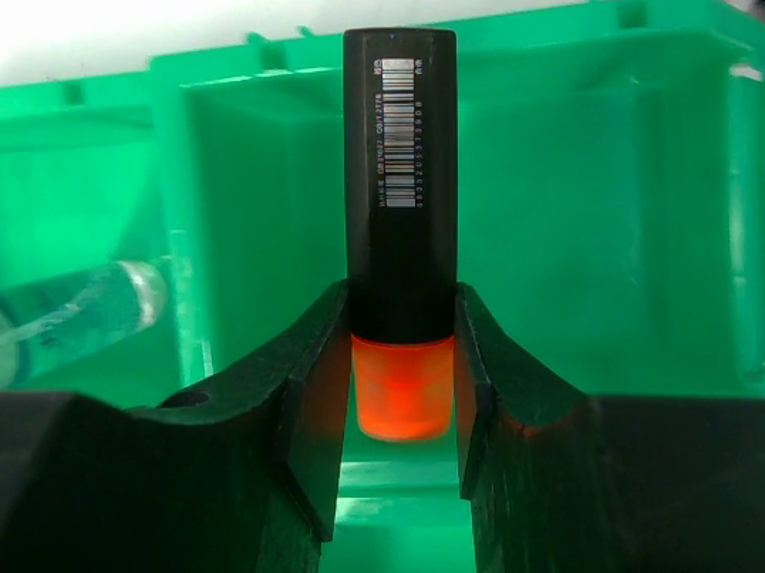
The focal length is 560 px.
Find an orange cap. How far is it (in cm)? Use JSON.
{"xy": [404, 381], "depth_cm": 13.6}
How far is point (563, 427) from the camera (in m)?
0.040
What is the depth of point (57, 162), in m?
0.241
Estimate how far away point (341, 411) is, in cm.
12.7
